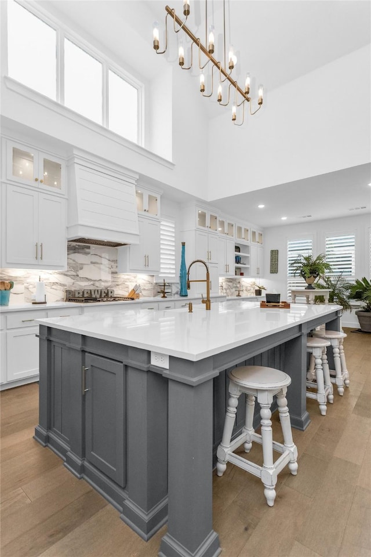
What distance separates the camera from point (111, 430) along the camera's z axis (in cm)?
147

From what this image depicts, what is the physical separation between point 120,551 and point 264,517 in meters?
0.68

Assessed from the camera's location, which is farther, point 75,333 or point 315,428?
point 315,428

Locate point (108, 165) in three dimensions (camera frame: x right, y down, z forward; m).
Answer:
(-1.16, -1.69, 4.21)

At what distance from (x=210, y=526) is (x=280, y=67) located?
6071 mm

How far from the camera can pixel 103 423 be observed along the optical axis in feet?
4.98

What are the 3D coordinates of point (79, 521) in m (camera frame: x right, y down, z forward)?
(-0.51, 1.16, 1.35)

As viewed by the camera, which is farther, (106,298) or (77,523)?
(106,298)

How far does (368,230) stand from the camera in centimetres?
712

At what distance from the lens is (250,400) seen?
1.72m

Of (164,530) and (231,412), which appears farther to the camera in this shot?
(231,412)

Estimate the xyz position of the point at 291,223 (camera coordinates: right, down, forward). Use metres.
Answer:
(3.12, -1.63, 8.30)

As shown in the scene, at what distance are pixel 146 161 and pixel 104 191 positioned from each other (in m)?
1.04

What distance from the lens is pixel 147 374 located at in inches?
49.5

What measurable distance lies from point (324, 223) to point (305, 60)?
4.27 metres

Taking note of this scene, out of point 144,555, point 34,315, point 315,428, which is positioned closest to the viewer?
point 144,555

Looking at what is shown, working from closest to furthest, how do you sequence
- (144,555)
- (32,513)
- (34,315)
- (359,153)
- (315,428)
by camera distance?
(144,555)
(32,513)
(315,428)
(34,315)
(359,153)

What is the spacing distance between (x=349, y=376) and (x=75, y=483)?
327 centimetres

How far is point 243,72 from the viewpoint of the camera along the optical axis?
5.32 meters

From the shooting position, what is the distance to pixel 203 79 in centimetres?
249

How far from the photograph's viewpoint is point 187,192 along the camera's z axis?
551 centimetres

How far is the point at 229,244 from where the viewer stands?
7191 mm

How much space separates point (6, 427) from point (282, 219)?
746 cm
